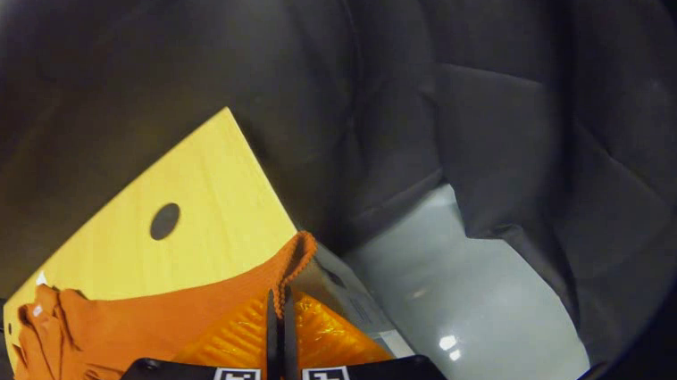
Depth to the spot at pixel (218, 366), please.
approximately 7.2 cm

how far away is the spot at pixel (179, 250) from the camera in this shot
approximately 26.8 cm

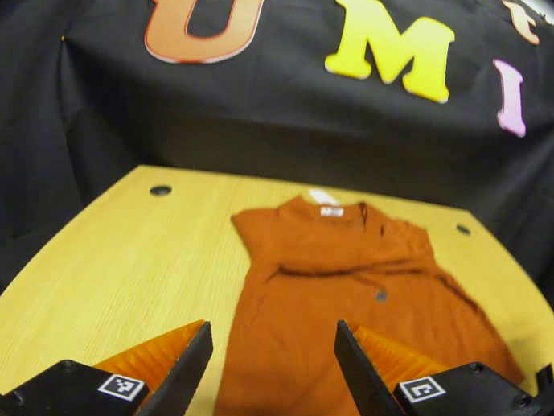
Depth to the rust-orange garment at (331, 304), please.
approximately 31.3 cm

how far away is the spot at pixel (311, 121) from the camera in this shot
approximately 59.3 cm

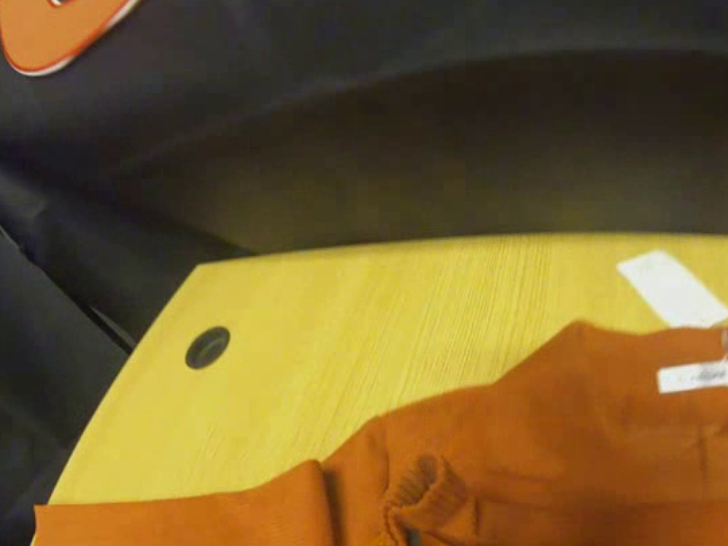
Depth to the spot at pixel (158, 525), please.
approximately 24.6 cm

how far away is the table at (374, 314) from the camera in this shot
approximately 35.7 cm

